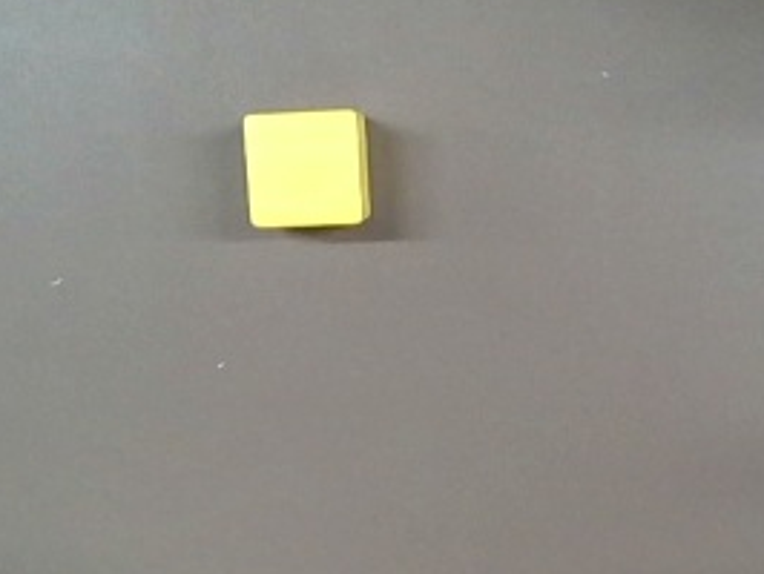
(1) Grasp planning: width of the yellow block?
Solution: 5.2 cm
